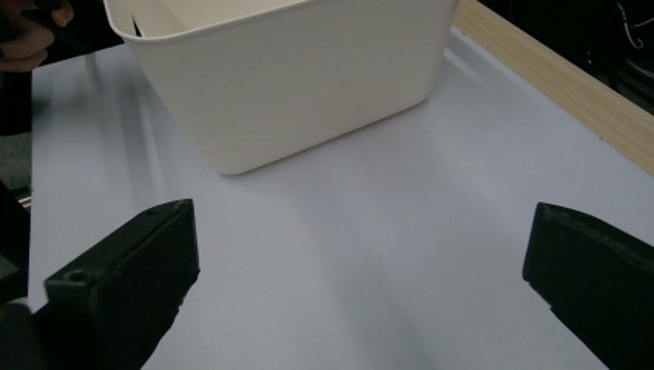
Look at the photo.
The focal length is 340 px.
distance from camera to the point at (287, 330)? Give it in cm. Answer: ~23.4 centimeters
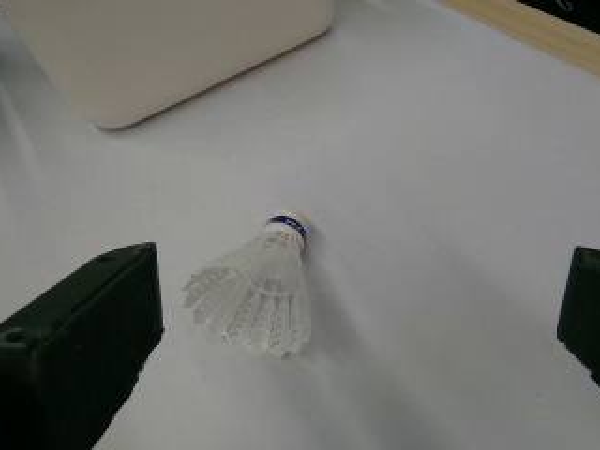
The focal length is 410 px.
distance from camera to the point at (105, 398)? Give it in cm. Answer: ~7.0 centimeters
